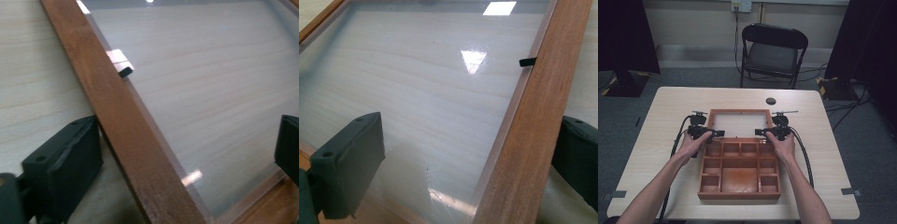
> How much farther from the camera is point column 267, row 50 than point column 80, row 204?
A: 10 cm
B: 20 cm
A
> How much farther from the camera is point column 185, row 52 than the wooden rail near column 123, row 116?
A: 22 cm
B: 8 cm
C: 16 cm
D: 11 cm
B
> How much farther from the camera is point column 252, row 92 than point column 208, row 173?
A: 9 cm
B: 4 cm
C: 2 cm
B
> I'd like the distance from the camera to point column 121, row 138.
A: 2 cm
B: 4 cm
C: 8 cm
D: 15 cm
C
